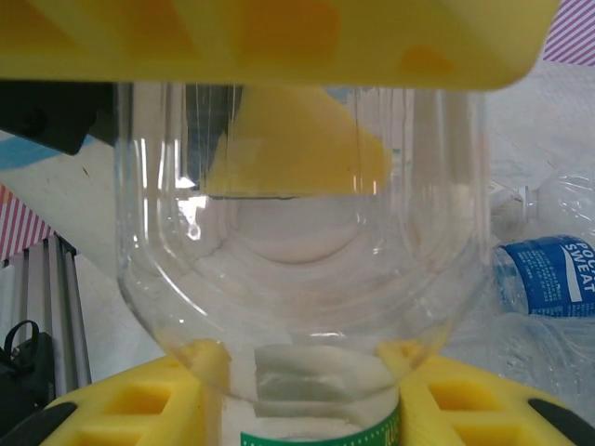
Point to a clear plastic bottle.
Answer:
(297, 232)

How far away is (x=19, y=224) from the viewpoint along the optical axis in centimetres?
52.9

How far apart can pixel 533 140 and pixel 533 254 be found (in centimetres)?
23.8

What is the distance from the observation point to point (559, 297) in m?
0.22

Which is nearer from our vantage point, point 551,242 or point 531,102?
point 551,242

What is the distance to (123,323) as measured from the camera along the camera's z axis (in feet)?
1.25

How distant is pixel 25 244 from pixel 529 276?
640mm

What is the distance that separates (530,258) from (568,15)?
1.493 feet

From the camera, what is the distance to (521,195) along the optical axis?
0.31 meters

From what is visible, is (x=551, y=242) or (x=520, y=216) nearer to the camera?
(x=551, y=242)

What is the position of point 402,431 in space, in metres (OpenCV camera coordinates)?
(0.020, 0.039, 0.067)

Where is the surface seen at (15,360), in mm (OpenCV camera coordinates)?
(-285, 139, 371)

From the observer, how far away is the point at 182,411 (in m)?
0.06

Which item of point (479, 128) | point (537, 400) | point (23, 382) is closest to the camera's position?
point (537, 400)

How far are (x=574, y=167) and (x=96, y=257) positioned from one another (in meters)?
0.51

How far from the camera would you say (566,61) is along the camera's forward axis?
20.15 inches

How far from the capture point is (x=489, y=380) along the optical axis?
6.8 cm

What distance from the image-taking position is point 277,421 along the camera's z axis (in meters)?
0.06
